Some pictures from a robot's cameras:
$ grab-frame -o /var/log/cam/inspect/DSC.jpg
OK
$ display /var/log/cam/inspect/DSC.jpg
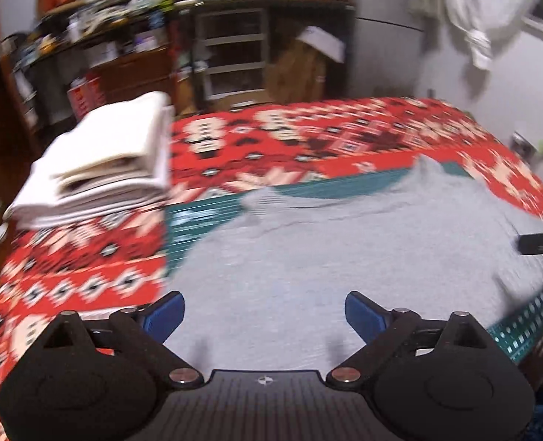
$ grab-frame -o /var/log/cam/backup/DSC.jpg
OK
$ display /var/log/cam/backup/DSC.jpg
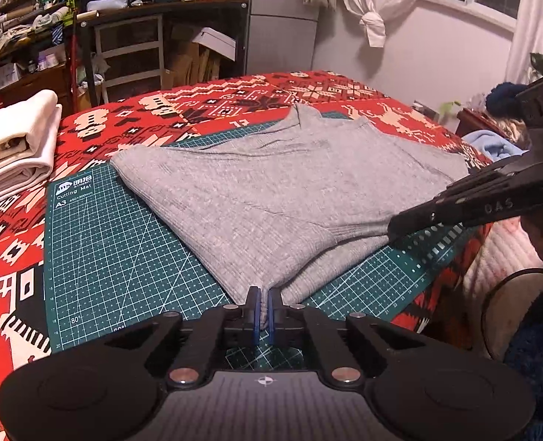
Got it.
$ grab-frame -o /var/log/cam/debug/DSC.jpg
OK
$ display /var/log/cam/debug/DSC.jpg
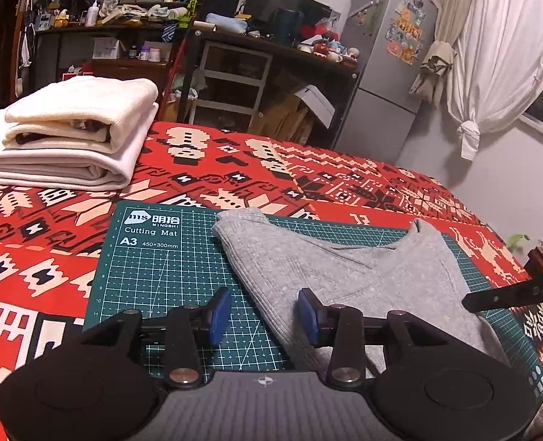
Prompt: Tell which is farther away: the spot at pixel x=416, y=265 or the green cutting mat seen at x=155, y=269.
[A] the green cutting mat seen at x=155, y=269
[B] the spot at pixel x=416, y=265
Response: B

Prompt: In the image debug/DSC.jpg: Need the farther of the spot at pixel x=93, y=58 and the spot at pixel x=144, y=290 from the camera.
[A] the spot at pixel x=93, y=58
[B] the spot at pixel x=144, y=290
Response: A

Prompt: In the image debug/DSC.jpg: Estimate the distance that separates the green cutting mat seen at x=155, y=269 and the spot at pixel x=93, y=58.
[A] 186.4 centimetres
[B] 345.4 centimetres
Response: A

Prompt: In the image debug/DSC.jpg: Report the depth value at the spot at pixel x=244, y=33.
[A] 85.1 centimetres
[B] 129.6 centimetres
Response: B

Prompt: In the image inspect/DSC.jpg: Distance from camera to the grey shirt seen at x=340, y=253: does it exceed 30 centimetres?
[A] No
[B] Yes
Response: A

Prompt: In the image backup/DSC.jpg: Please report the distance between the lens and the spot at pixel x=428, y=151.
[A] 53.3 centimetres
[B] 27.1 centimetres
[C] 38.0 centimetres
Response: C

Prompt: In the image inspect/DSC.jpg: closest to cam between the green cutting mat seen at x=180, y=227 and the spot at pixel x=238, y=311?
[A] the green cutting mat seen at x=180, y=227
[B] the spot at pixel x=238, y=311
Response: B

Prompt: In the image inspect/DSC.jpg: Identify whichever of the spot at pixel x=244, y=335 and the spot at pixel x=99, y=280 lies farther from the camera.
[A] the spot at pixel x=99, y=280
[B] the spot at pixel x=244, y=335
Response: A

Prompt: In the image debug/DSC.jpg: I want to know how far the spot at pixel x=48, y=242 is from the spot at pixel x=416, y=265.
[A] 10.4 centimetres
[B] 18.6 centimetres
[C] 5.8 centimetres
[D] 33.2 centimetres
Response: D

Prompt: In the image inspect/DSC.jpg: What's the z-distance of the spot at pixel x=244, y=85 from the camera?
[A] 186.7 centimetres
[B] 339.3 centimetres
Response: A

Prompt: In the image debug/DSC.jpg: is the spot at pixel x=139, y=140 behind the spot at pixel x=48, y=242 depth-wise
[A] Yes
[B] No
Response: A

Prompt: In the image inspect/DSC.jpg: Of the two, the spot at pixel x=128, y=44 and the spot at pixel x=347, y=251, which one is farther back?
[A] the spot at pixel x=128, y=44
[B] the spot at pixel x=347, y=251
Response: A

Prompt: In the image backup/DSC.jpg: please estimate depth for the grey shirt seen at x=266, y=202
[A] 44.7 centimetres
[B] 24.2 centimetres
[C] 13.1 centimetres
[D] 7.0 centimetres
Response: B

